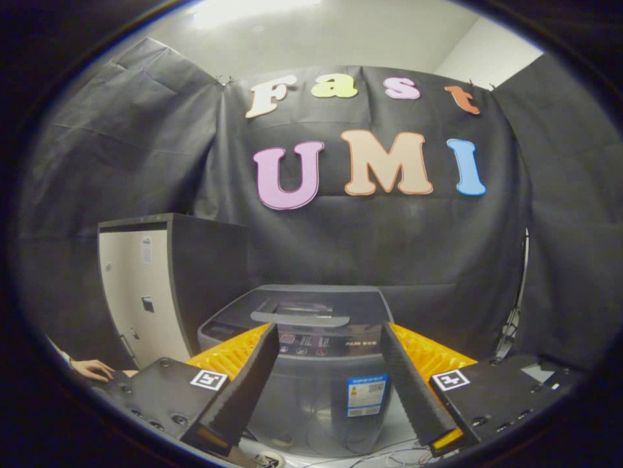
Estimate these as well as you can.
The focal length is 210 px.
How much distance separates the camera from the surface at (501, 132)?
(A) 14 centimetres
(B) 63 centimetres
(C) 132 centimetres
(D) 30 centimetres

B

So how far away from us is the grey top-loading washing machine seen at (305, 345) in this picture?
(A) 16 centimetres
(B) 7 centimetres
(C) 68 centimetres
(D) 33 centimetres

D

Is the distance from the camera to the surface at (341, 333) smaller than the distance from the camera to the surface at (425, 331)?
(A) Yes
(B) No

A

Can you tell if the surface at (403, 278) is closer to the camera than the surface at (184, 250)?
(A) Yes
(B) No

B

